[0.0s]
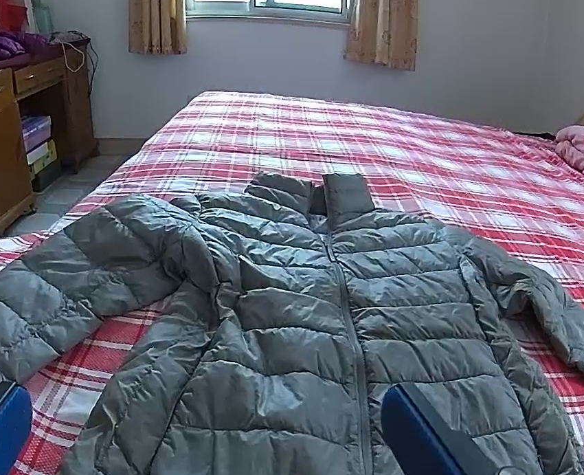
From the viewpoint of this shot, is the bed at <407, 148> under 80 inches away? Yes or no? yes
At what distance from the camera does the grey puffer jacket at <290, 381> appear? Maybe 14.8 inches.
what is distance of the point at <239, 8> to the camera 89.1 inches or so.
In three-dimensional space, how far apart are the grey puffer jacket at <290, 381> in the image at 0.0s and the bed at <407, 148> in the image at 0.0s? 37.3 inches or so.
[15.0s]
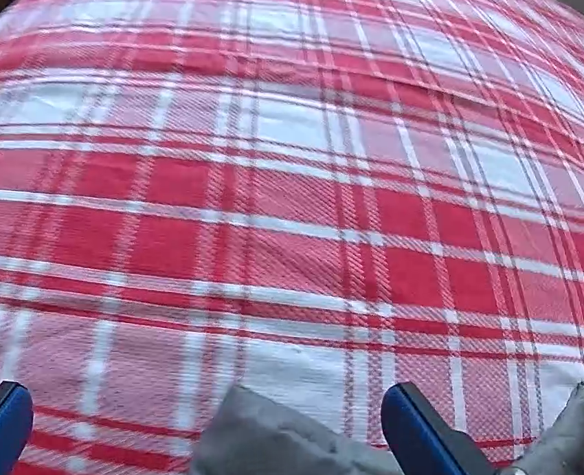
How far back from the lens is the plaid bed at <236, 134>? Its depth is about 10.8 inches.
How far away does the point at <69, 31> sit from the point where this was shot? 13.0 inches from the camera.
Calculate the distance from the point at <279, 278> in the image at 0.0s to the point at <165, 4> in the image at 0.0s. Close to 86.5 inches.
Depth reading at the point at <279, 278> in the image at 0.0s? Maybe 19.6 inches.
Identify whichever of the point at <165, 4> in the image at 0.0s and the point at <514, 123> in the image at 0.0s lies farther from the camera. The point at <514, 123> in the image at 0.0s is the farther one.
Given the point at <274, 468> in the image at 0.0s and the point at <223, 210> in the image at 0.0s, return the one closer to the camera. The point at <274, 468> in the image at 0.0s is the nearer one.
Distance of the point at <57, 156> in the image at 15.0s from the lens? Looks like 9.4 inches.
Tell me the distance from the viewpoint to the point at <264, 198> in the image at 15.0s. Around 9.7 inches.
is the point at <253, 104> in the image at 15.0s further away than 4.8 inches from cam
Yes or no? yes
